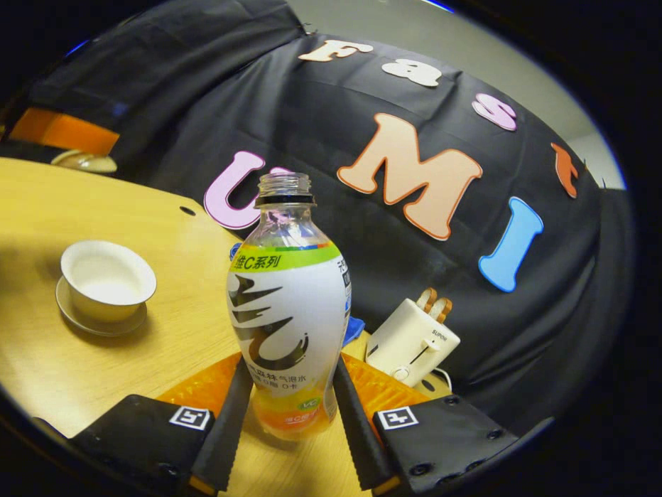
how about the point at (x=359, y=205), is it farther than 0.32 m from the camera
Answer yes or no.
yes
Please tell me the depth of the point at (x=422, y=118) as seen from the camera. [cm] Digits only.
61.4
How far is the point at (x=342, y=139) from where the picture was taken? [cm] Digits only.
66.3
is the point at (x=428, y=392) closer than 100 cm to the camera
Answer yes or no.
yes
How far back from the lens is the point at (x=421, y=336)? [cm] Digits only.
36.5
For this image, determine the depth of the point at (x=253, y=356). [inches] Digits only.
3.6
